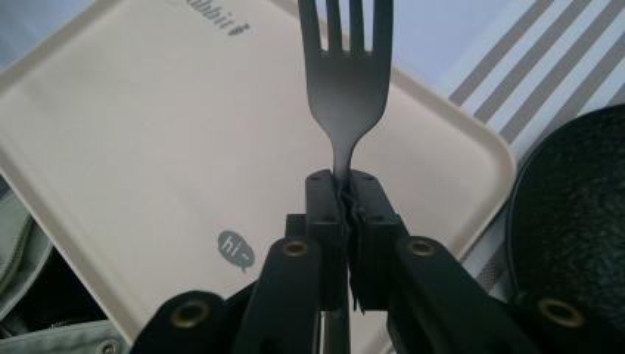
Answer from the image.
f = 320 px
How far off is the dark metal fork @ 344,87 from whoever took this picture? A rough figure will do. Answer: The depth is 9 cm.
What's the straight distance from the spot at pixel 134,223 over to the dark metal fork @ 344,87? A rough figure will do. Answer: approx 21 cm
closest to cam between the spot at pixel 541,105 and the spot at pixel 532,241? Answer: The spot at pixel 532,241 is closer.
